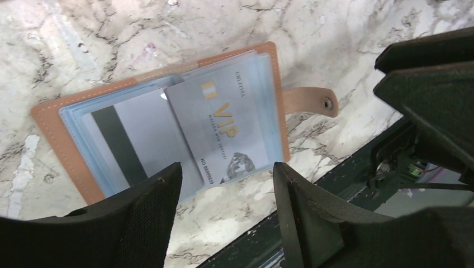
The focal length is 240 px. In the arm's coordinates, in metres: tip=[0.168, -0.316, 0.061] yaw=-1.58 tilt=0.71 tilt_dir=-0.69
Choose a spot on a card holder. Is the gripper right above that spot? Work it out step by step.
Card holder: at (302, 99)
Going straight down, the gripper lands at: (204, 147)
Gap right in the picture ≈ 0.083 m
Gap up in the picture ≈ 0.031 m
Picture right, in the arm's axes = (cos(yaw), sin(yaw)) = (cos(-1.58), sin(-1.58)) = (-0.009, -1.000)
Picture up, in the arm's axes = (-sin(yaw), cos(yaw)) = (1.000, -0.009)
Move = gap right × picture right + gap up × picture up = 0.083 × (-0.009, -1.000) + 0.031 × (1.000, -0.009) = (0.030, -0.083) m
New position = tip + move = (0.168, -0.316) + (0.030, -0.083) = (0.198, -0.399) m
Distance to move = √(0.030² + (-0.083)²) = 0.088 m
Lined up (within 0.02 m)? 0.088 ≥ 0.02, so no
